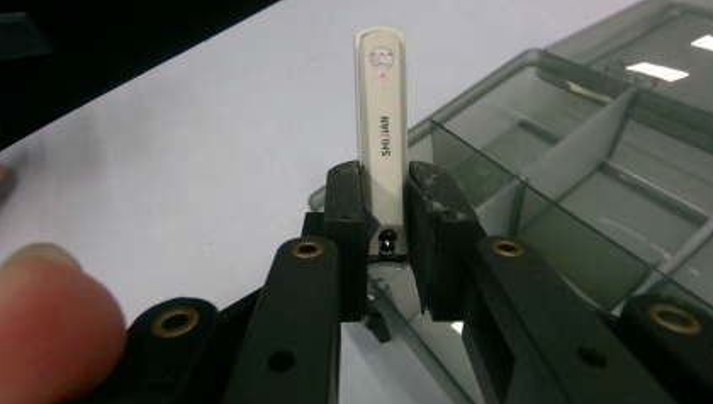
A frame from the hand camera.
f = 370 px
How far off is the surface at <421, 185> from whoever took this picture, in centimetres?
9.3
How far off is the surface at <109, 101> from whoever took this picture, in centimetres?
32.3
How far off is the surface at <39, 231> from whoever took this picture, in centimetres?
23.7
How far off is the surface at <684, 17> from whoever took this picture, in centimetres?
21.0
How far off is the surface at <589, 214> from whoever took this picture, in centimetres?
16.0
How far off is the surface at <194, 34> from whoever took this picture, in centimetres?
37.2
